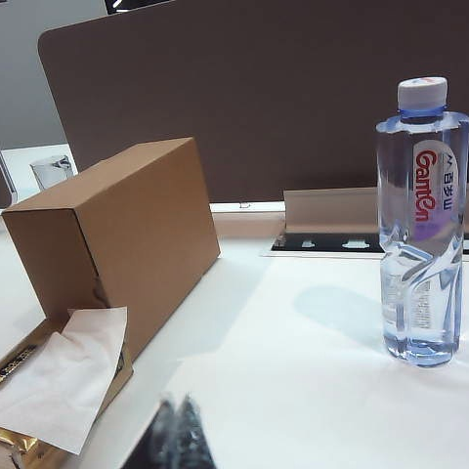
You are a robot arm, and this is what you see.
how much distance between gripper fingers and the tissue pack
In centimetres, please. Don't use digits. thirty centimetres
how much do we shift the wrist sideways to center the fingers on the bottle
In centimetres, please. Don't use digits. right fifteen centimetres
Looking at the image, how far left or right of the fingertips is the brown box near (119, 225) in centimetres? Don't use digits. left ten centimetres
